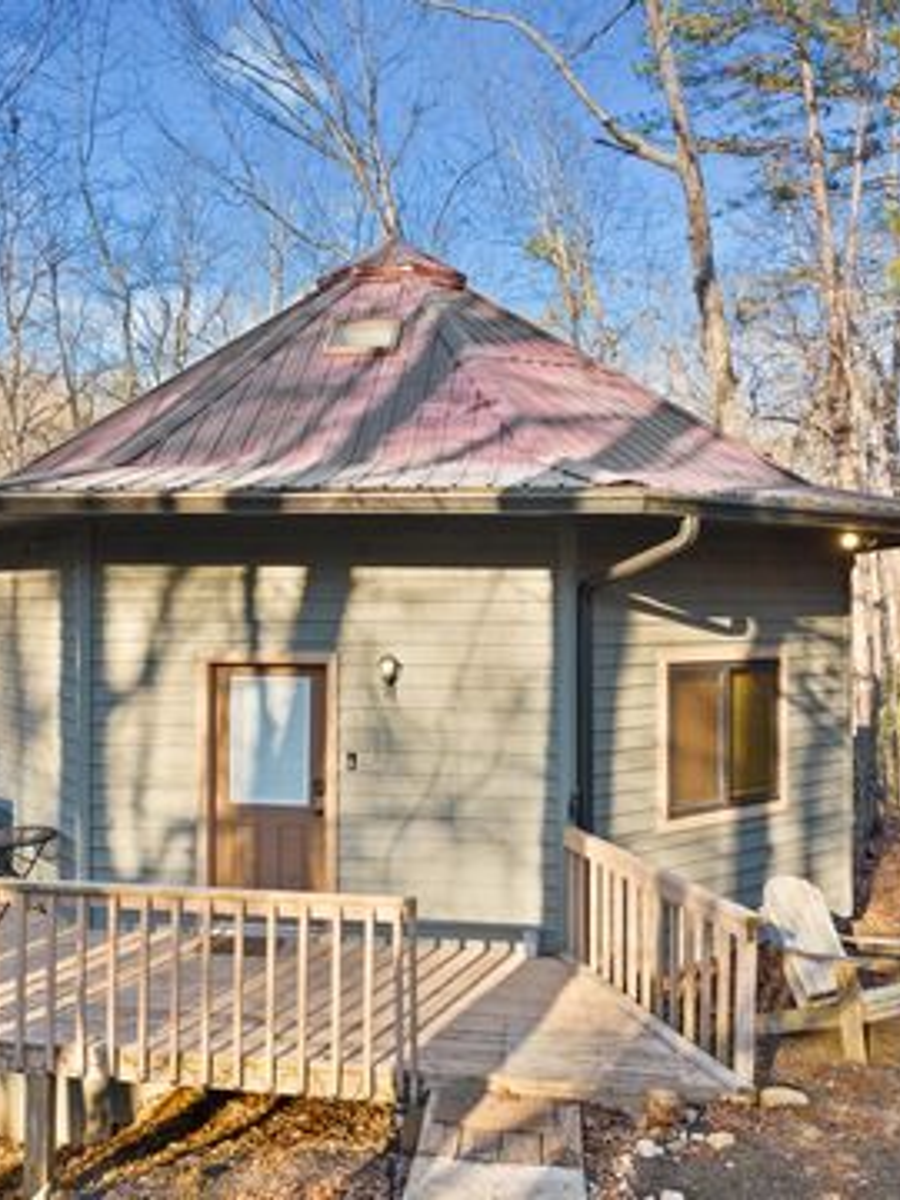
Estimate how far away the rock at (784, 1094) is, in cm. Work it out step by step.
Endpoints: (757, 1098), (809, 1098)
Actual span ~ 24.2 cm
Span in the image = 809 - 757 = 52 px
Focal length ~ 1050 px
Depth = focal length * actual span / span in the image = 1050 * 24.2 / 52 = 488.7 cm
